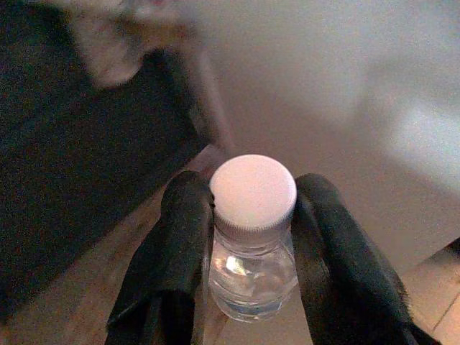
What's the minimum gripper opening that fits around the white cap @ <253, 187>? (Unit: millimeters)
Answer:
Somewhere near 25 mm.
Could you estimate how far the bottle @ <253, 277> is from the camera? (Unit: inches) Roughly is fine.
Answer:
About 4 in from the camera.
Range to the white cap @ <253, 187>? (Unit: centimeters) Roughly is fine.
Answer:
About 9 cm from the camera.
